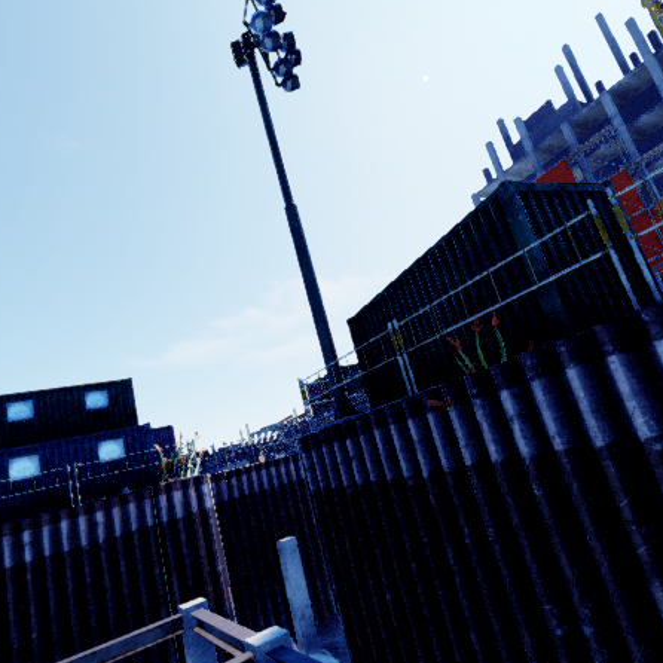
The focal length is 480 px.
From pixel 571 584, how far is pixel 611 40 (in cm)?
6022

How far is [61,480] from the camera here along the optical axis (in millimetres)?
17607

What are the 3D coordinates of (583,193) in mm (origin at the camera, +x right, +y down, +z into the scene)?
(4175, -2278, 7827)

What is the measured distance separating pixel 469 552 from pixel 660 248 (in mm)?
40372

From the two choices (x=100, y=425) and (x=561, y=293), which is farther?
(x=100, y=425)

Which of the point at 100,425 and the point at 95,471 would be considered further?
the point at 100,425

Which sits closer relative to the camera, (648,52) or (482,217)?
(482,217)

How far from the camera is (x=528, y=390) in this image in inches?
241

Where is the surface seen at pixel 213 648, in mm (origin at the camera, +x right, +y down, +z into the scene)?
(-2923, 7871, 11878)

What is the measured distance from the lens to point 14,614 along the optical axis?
13.8 metres

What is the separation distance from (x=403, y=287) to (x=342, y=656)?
15163mm

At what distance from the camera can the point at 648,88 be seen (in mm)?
42901

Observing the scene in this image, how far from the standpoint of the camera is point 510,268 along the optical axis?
7.29m

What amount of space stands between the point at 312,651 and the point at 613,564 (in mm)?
16016

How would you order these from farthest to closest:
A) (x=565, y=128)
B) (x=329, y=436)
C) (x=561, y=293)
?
(x=565, y=128) > (x=329, y=436) > (x=561, y=293)

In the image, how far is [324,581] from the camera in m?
22.6

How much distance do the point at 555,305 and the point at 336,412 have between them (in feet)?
19.8

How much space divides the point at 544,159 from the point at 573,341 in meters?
53.3

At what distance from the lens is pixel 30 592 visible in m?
14.2

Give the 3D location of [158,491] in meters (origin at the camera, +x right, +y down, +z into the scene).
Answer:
(-6.06, 5.59, 16.75)

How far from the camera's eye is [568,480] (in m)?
5.61

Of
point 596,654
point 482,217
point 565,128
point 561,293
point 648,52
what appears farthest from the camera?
point 565,128

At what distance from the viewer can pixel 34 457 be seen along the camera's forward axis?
17.4 m
